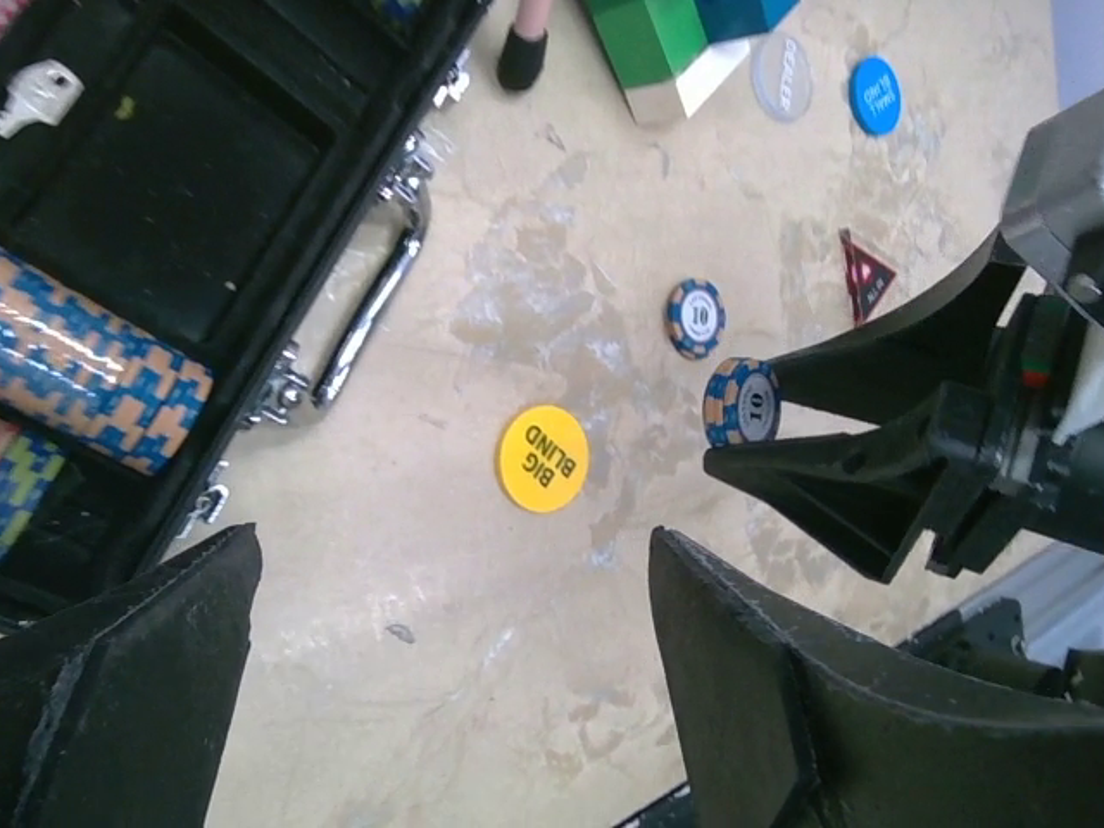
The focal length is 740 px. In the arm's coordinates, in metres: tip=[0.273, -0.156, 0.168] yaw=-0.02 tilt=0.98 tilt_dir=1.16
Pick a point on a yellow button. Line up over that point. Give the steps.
Yellow button: pixel (544, 440)
Spot straight below the gripper: (259, 494)
Offset right in the picture ~ 0.130 m
Offset up in the picture ~ 0.023 m
Picture right, in the arm's axes = (cos(yaw), sin(yaw)) = (cos(-0.02), sin(-0.02)) = (1.000, -0.020)
Picture up, in the arm's axes = (-sin(yaw), cos(yaw)) = (0.020, 1.000)
Move = offset right * picture right + offset up * picture up = 0.130 * (1.000, -0.020) + 0.023 * (0.020, 1.000) = (0.130, 0.020) m
New position = tip + move = (0.273, -0.156) + (0.130, 0.020) = (0.403, -0.136) m
Distance to move = sqrt(0.130**2 + 0.020**2) = 0.132 m
Lined up to begin with (within 0.02 m)? 0.132 >= 0.02, so no
